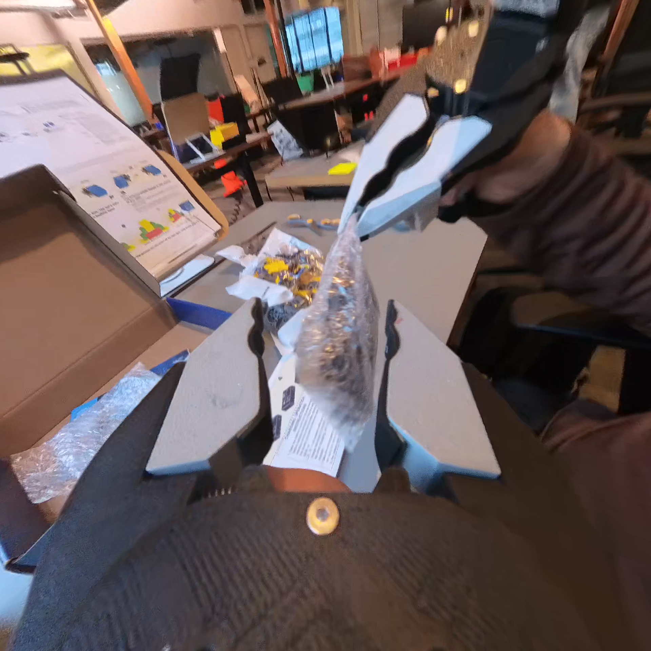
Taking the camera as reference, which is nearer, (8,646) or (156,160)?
(8,646)

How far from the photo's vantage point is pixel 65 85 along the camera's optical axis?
1.916 feet

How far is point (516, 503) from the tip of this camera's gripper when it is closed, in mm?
116

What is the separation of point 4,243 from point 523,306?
29.82 inches

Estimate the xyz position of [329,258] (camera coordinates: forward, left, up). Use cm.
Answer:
(17.5, -0.2, 4.3)

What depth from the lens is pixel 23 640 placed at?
40 mm

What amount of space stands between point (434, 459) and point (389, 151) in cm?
18.3

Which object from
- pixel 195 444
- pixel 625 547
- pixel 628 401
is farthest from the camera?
pixel 628 401

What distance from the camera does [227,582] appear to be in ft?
0.139

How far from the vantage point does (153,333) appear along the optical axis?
1.667 feet

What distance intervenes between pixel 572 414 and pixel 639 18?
10.273 ft

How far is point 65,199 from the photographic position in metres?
0.421

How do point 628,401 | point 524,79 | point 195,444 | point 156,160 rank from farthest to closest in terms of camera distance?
point 156,160 > point 628,401 > point 524,79 > point 195,444

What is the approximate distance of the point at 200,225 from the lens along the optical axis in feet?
2.161

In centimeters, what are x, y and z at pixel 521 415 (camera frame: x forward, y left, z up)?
(35.1, -25.2, -11.6)

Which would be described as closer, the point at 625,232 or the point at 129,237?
the point at 625,232

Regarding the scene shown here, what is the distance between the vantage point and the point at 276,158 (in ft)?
16.103

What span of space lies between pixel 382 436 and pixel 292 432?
272 mm

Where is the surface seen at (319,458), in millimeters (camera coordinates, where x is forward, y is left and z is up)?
(296, 6, -144)

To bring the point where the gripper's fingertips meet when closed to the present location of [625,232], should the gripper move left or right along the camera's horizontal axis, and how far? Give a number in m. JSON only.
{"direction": "right", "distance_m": 0.257}

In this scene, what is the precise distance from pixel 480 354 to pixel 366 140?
863 millimetres

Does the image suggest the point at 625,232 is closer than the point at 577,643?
No

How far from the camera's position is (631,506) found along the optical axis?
204 mm

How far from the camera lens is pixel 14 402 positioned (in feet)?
1.243

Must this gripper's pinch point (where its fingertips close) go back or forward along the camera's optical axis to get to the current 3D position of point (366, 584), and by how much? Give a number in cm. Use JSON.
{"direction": "back", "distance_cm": 11.0}

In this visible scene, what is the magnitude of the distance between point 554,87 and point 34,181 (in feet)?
4.875

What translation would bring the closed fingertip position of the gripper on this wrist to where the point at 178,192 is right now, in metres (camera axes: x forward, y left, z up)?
(0.491, 0.346, 0.299)
